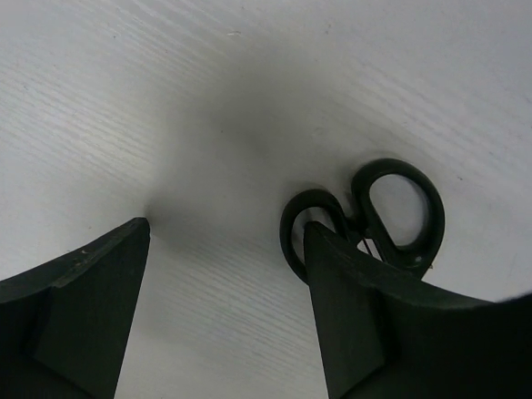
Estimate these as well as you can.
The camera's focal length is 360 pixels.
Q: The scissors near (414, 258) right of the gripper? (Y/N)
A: Y
